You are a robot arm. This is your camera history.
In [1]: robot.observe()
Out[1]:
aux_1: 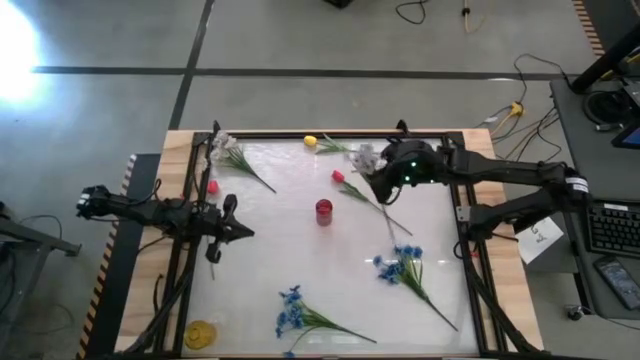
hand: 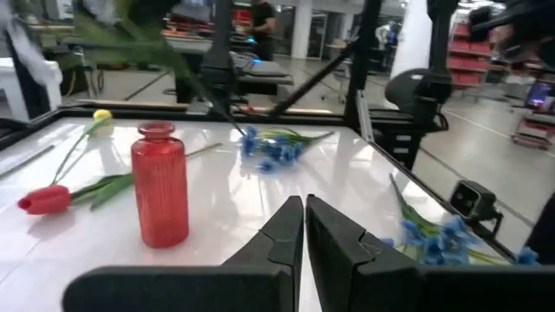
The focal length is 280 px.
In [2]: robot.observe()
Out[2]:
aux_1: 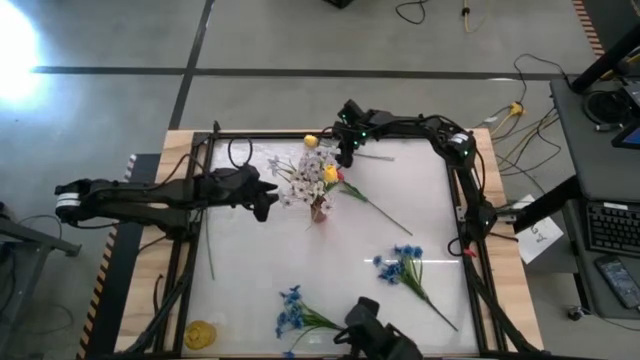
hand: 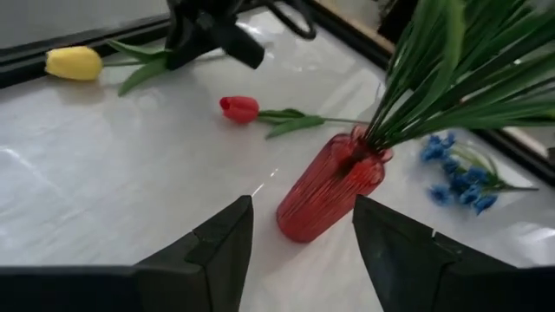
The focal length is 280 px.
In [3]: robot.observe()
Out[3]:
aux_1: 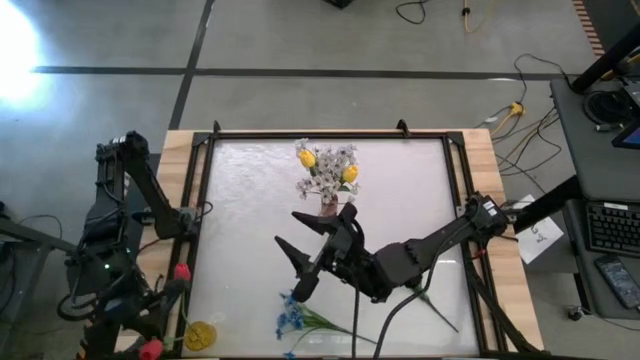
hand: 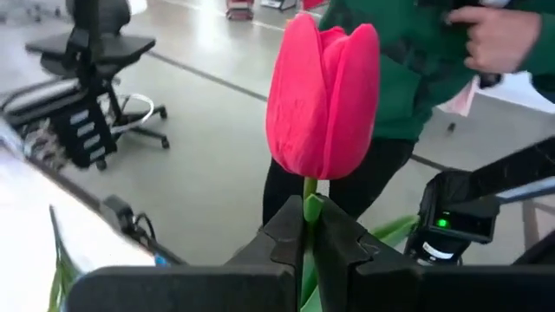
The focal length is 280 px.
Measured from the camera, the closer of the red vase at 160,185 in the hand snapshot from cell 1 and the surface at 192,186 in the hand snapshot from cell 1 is the red vase at 160,185 in the hand snapshot from cell 1.
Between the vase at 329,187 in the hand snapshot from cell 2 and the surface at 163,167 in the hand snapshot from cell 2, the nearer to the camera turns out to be the vase at 329,187 in the hand snapshot from cell 2.
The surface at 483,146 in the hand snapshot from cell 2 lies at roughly fifty-seven centimetres from the camera.
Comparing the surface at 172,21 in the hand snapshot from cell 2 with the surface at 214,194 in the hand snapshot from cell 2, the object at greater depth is the surface at 172,21 in the hand snapshot from cell 2.
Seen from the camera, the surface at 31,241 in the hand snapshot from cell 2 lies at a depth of twenty centimetres.
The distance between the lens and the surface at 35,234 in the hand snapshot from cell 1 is thirty-one centimetres.
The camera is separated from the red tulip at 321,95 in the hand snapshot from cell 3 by eight centimetres.
